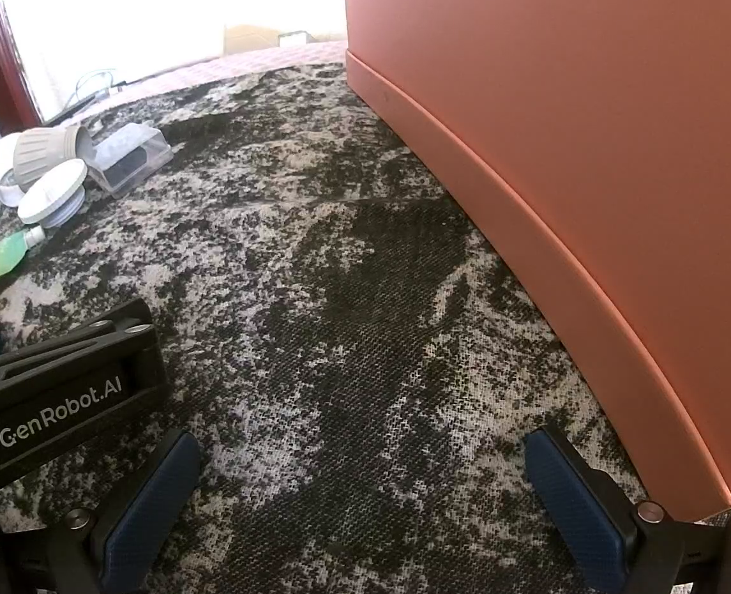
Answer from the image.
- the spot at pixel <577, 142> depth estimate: 3.5 inches.
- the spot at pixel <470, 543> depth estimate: 3.6 inches.
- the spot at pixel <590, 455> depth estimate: 4.1 inches.
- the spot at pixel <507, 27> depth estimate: 3.8 inches.
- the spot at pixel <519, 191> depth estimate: 5.0 inches.
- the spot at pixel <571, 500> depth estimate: 2.9 inches.
